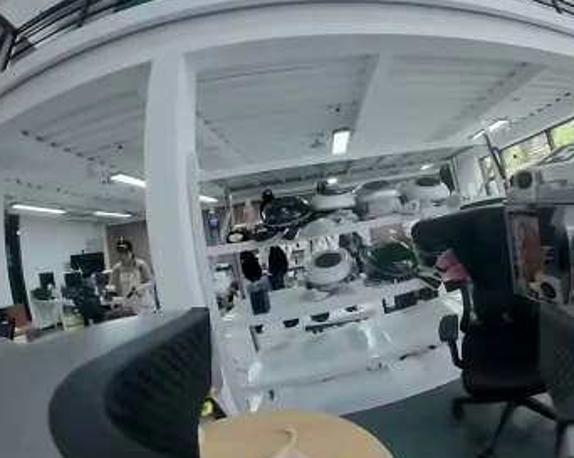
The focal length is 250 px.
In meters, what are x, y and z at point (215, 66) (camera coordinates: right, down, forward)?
(-0.561, -1.077, 1.613)

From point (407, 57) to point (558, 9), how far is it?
2136 millimetres

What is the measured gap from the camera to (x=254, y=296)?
154.7 centimetres

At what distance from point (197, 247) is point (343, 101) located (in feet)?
7.187

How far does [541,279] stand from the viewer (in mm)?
149

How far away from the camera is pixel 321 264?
5.552ft

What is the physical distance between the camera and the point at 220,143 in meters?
3.518

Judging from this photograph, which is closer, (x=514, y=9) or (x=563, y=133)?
(x=514, y=9)

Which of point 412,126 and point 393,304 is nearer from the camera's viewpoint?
point 393,304

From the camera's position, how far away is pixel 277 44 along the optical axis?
141.3 centimetres

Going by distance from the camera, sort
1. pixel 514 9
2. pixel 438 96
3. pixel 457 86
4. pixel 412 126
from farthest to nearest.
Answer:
pixel 412 126 > pixel 438 96 > pixel 457 86 > pixel 514 9

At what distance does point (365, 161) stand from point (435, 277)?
3.401 feet

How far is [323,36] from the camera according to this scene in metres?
1.327

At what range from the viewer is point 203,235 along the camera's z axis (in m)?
1.550

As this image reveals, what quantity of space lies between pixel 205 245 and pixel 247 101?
1.732m

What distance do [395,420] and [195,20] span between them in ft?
8.859

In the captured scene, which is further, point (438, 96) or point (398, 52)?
point (438, 96)

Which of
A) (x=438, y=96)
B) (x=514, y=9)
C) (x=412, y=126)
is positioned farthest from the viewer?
(x=412, y=126)

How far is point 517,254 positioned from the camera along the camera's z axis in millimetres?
174

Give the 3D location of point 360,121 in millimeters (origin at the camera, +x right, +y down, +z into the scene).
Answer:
(838, -1322, 2851)

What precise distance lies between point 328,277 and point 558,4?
388.2cm

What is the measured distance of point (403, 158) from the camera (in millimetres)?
1954

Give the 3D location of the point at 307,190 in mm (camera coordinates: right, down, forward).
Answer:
(163, -314, 2100)
